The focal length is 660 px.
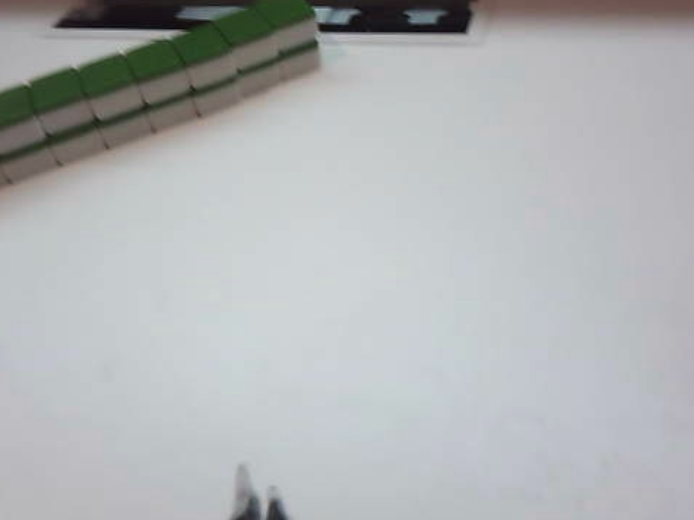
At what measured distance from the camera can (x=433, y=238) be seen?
14.12 inches

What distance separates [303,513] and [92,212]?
0.239 m

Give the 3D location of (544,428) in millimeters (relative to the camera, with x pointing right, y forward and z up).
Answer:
(80, 278, -69)

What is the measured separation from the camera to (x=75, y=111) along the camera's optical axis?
42.6 cm

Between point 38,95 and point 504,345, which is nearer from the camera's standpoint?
point 504,345

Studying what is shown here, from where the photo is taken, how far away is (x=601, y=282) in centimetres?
32.5

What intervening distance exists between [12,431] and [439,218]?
0.238 meters

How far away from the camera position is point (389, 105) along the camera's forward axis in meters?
0.448

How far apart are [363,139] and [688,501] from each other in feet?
0.873

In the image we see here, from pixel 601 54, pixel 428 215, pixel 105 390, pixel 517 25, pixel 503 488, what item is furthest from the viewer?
pixel 517 25

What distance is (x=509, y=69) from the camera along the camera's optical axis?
45.9 centimetres

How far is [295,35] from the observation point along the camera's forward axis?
465mm

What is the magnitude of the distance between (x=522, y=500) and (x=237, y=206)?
0.745 feet

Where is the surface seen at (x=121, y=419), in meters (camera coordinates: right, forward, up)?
(-0.103, 0.303, -0.073)

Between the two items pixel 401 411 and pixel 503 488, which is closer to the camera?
pixel 503 488

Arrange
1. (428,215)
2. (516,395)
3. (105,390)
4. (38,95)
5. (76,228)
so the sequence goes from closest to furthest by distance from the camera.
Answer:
(516,395) < (105,390) < (428,215) < (76,228) < (38,95)

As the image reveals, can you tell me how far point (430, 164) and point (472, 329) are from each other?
0.125m

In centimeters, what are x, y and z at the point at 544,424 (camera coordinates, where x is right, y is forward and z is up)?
(8.1, 27.9, -6.7)

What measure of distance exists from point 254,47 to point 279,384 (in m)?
0.254

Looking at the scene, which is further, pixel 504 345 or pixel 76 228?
pixel 76 228

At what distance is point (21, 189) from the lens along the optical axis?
434 mm

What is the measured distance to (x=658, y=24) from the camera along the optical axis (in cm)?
47.5

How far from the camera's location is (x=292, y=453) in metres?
0.282
